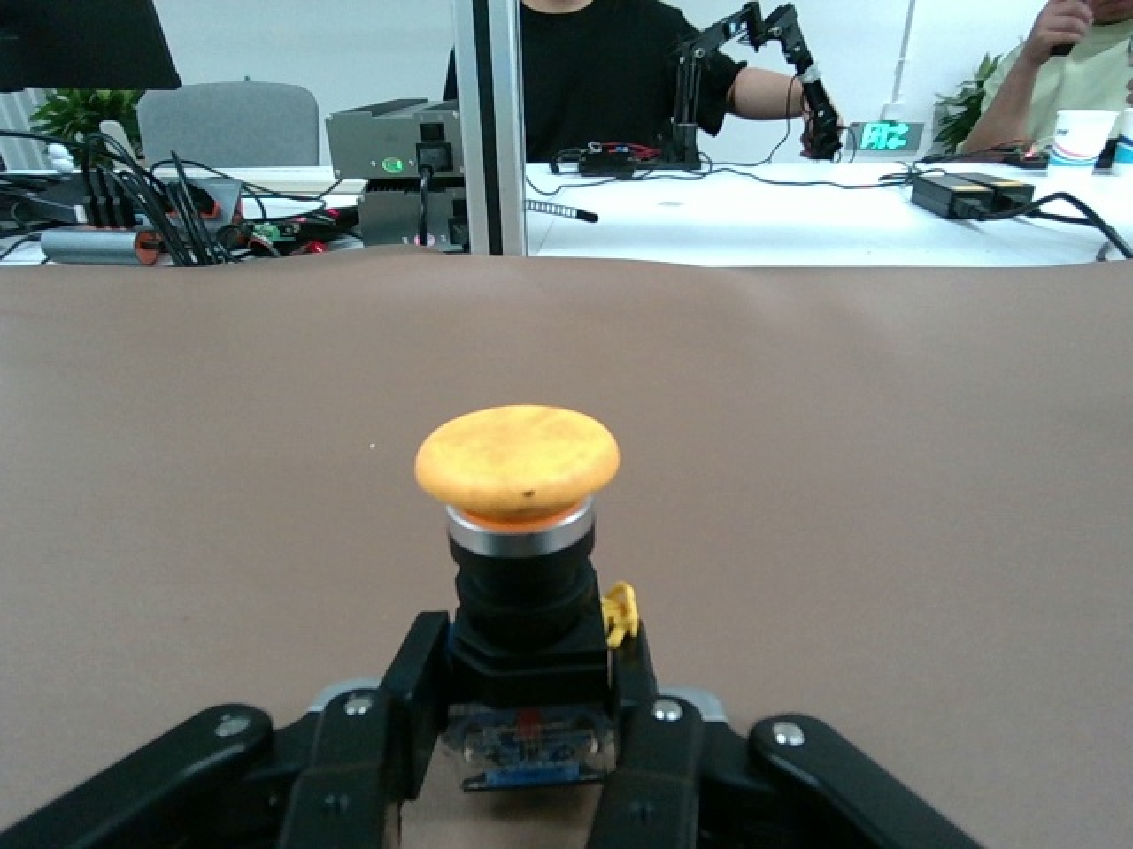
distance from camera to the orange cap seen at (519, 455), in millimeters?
126 millimeters
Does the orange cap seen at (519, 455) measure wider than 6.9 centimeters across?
No
